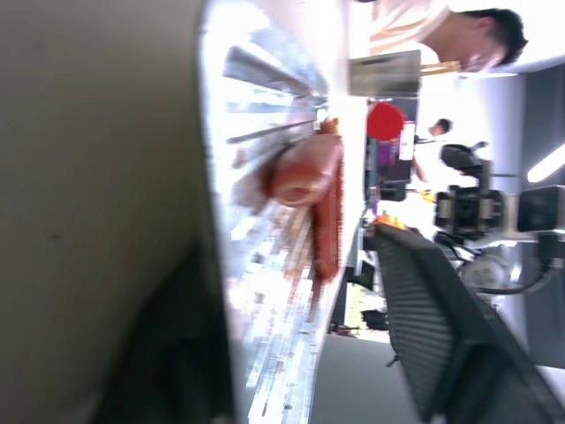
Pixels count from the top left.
Which lies at a shorter distance from the camera: the point at 339,206 or the point at 29,82?
Answer: The point at 29,82
Depth estimate for the point at 381,261, please.
Answer: 3.8 inches
If you measured straight from the point at 339,206 to the point at 29,82 with a ruler, what would you get?
Answer: 5.2 inches
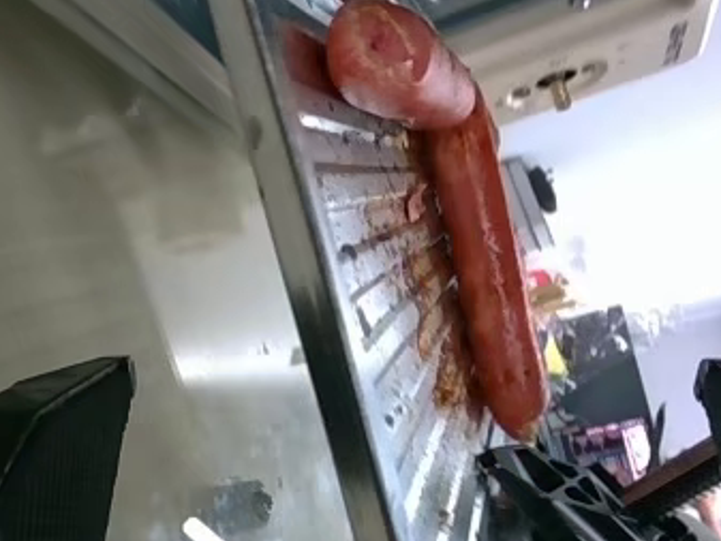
Which lies at a shorter distance from the camera: the point at 482,486 or the point at 523,433?
Answer: The point at 482,486
Depth estimate for the point at 110,396, please.
Answer: 3.7 inches
If you measured straight from the point at 482,486 to the point at 523,433 with a ruler, what would you get?
Answer: 1.6 inches
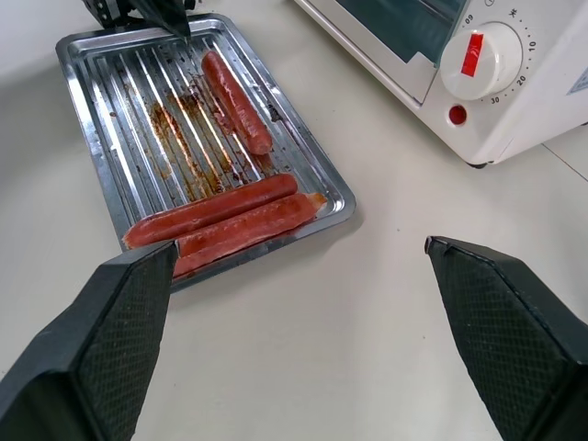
Which lies at a shorter distance from the camera: the point at 357,188 or the point at 357,110?
Answer: The point at 357,188
Depth estimate for the point at 161,308, please.
Answer: 3.4 inches
If you measured straight from the point at 357,110 to the point at 324,68 with a ruler, what would you get?
Answer: 2.5 inches
